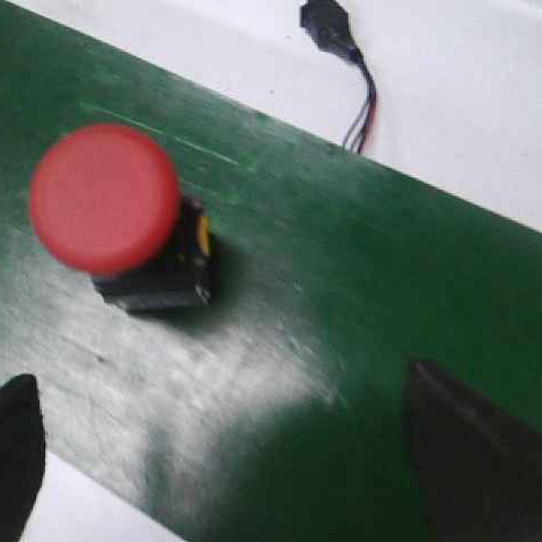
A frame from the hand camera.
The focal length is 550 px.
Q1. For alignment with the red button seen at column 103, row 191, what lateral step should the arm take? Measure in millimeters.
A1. My estimate is 30 mm to the left.

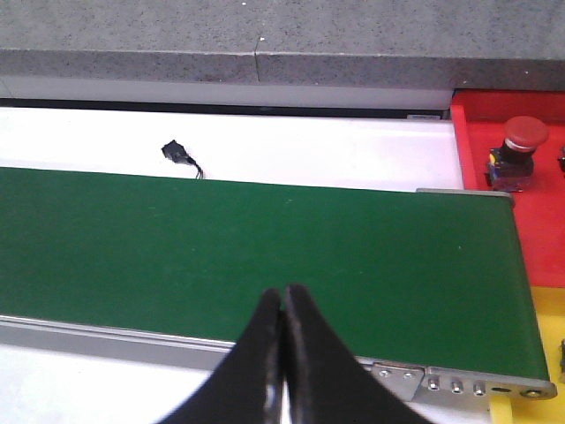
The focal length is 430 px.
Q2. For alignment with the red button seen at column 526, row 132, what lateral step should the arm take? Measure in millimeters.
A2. My estimate is 218 mm to the right.

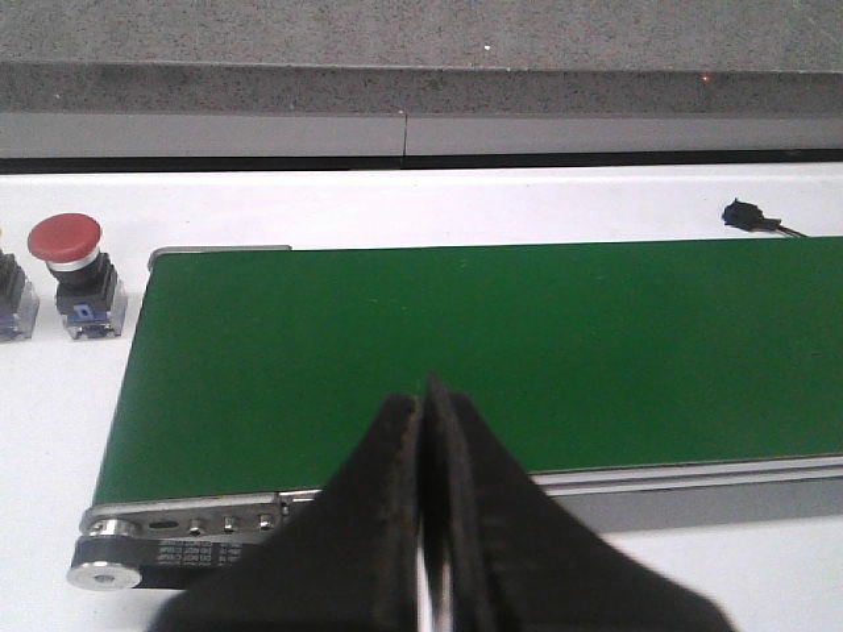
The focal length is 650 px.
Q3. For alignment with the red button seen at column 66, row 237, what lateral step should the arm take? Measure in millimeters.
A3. My estimate is 195 mm to the left.

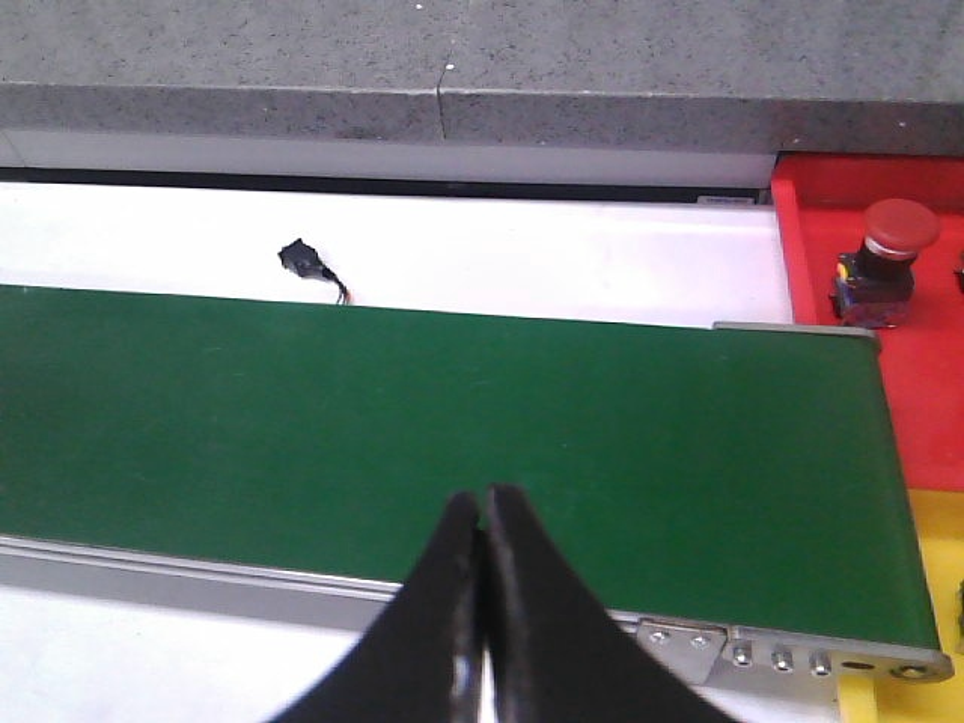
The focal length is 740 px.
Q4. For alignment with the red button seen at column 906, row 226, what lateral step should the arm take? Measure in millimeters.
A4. My estimate is 221 mm to the right.

